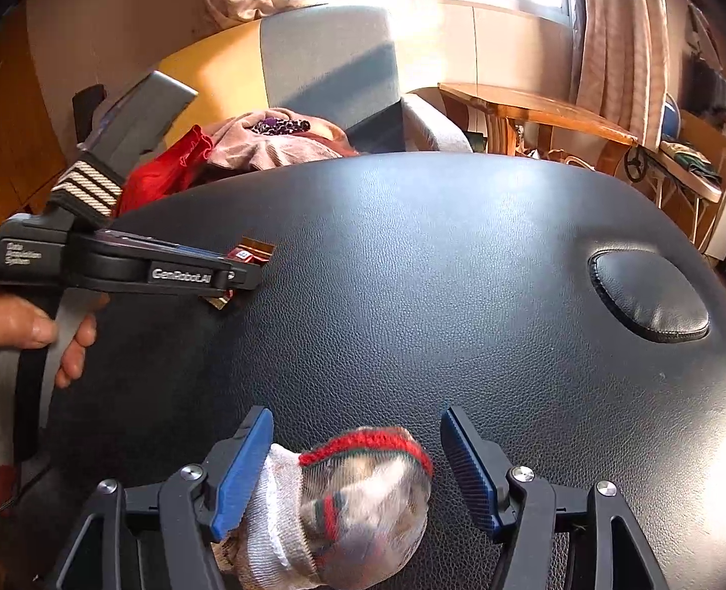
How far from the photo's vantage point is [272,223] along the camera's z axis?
0.28 metres

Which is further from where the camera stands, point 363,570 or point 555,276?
point 555,276

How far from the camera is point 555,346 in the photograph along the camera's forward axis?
0.519 ft

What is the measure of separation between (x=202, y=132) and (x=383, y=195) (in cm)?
74.5

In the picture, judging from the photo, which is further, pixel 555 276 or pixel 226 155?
pixel 226 155

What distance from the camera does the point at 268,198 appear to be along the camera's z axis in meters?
0.33

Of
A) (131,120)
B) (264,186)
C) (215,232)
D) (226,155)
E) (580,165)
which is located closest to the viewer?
(131,120)

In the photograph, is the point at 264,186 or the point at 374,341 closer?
the point at 374,341

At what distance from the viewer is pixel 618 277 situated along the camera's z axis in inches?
7.73

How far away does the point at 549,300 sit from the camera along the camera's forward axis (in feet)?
0.61

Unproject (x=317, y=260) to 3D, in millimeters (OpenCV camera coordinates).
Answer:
(-34, -26, 232)

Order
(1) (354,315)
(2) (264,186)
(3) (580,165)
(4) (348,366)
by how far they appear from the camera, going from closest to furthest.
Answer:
(4) (348,366), (1) (354,315), (2) (264,186), (3) (580,165)

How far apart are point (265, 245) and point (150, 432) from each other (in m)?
0.16

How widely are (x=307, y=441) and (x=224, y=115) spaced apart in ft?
3.23

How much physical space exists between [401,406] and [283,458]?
64 mm

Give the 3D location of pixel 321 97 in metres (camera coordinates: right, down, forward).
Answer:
(-0.113, -0.574, 0.762)

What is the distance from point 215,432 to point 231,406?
17mm

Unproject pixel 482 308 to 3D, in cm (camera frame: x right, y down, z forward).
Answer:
(7.5, 0.7, 18.4)

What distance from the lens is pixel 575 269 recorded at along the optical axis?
207 mm

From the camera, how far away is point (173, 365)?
0.569 ft

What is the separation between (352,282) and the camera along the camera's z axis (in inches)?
8.30

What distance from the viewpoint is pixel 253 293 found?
21.5 centimetres

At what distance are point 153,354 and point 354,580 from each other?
0.634ft
